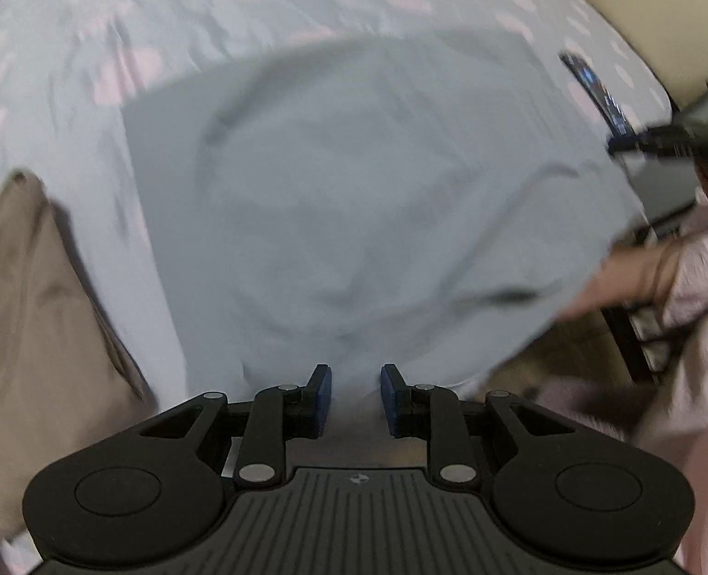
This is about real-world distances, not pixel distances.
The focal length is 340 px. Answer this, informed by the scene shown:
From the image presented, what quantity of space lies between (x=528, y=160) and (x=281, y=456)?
291 mm

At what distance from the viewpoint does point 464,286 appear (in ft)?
0.68

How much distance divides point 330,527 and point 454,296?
0.18 metres

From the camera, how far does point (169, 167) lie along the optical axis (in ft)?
0.61

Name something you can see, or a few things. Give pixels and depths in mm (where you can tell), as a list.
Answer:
- beige headboard (650, 26)
- grey garment (356, 205): 205 mm
- dotted bed sheet (81, 77)

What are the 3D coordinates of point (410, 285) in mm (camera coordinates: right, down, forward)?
(33, -1, 200)

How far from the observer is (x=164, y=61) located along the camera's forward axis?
205 millimetres

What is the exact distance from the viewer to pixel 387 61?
0.25 metres

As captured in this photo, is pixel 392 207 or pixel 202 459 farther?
pixel 392 207

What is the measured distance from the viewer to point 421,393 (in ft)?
0.35

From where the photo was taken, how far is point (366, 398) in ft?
0.59

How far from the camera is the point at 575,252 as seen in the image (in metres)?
0.24

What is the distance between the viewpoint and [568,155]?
0.28 metres

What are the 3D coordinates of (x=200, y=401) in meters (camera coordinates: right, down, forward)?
(-0.045, 0.033, 0.090)

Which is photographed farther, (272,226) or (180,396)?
(272,226)

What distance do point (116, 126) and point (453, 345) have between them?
27.7 centimetres

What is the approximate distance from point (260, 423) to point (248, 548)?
0.04m

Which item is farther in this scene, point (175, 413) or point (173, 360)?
point (173, 360)
